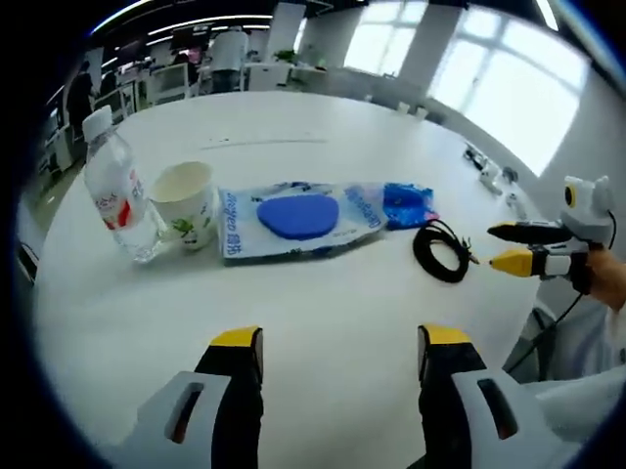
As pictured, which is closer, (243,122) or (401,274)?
(401,274)

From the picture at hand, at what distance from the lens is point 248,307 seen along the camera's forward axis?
18.2 centimetres

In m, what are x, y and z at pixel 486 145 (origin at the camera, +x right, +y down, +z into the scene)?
(1.643, -1.027, 1.595)

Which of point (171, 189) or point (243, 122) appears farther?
point (243, 122)

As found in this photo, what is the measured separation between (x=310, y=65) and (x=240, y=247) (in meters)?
3.608

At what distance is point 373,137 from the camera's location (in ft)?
1.847

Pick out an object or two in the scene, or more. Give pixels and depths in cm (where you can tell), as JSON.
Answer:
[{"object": "water bottle", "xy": [115, 200]}, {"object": "white table", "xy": [322, 321], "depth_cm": 19.3}]

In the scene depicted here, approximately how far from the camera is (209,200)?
18.0cm

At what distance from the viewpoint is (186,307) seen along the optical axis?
0.160 m

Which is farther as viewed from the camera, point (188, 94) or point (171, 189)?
point (188, 94)

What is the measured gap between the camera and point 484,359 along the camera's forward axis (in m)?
0.193

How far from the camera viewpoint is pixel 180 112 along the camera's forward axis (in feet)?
1.496

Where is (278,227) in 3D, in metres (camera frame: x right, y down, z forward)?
(-0.065, -0.016, 0.239)

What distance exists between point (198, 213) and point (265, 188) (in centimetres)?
12.3

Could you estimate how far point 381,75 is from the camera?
165.7 cm

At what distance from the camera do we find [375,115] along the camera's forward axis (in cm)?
78.2

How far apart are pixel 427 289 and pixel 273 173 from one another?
0.971 ft

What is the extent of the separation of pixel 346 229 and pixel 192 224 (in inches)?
7.31
